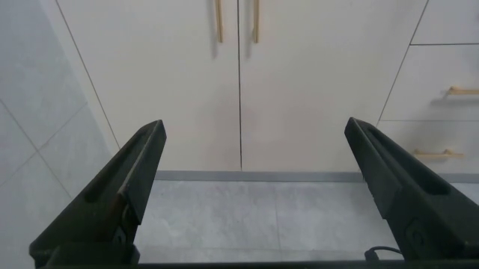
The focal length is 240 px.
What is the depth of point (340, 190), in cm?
94.2
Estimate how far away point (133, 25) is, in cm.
57.4
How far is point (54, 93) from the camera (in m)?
0.597
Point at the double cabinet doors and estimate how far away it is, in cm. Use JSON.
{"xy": [314, 82], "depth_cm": 65.2}
